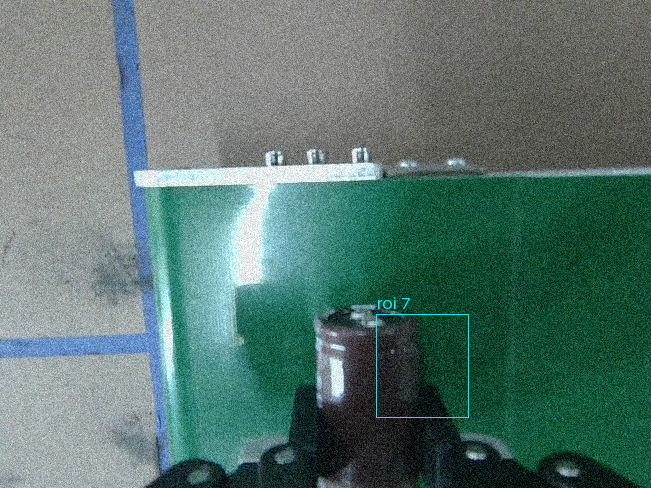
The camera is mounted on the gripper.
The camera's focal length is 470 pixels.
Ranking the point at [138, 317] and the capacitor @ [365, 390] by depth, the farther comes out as the point at [138, 317].
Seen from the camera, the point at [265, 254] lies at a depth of 16 cm.
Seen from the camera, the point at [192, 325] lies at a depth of 16 cm.
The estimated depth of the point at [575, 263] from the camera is 15 cm.
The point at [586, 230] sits 15 cm from the camera.
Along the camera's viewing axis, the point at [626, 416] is 16 cm out.
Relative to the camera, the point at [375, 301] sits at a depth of 16 cm.
